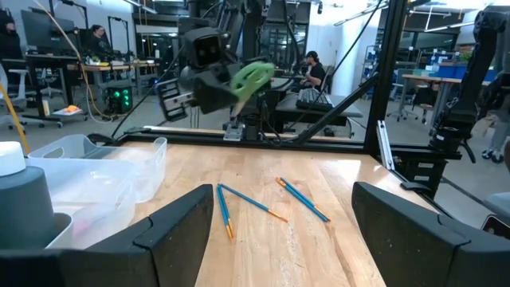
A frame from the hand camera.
Operator: how far is the white cap in front of gripper along the direction its pointing
(Unit: m) Leave out the unit.
Robot: 0.099
Operator: How far left/right must the TCP travel to sit in line with the white cap? (Unit: m)
Robot: 0.215 to the left
